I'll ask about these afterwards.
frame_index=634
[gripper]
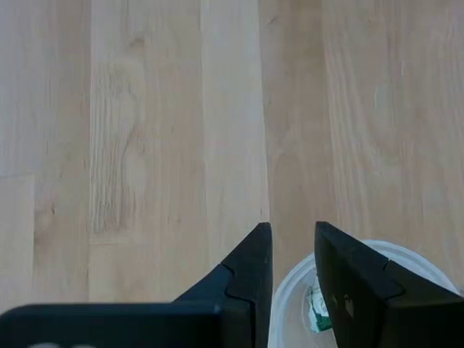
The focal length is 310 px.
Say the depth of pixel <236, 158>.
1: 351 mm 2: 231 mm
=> 2
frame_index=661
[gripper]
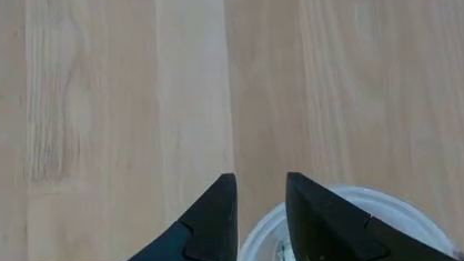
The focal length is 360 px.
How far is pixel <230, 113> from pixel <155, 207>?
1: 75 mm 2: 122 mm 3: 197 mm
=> 1
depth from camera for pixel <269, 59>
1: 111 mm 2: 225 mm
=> 2
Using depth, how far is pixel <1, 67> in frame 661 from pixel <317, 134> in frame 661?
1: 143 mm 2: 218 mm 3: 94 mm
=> 2
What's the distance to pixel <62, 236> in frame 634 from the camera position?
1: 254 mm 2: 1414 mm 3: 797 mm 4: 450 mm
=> 1
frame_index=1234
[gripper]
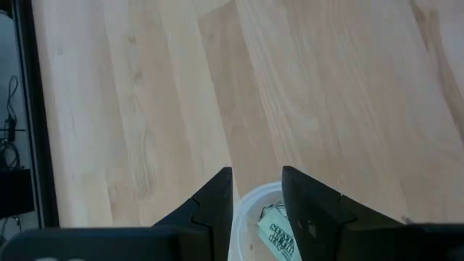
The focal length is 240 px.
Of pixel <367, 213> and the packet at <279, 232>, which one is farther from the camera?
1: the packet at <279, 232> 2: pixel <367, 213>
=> 1
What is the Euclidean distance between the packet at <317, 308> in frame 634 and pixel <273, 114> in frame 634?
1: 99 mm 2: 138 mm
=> 2
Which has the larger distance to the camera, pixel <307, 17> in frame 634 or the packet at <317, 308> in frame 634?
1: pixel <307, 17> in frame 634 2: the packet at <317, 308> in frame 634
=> 1
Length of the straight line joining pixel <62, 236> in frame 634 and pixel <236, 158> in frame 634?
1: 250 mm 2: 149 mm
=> 2
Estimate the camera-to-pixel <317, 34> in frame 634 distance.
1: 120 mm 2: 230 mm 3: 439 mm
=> 2
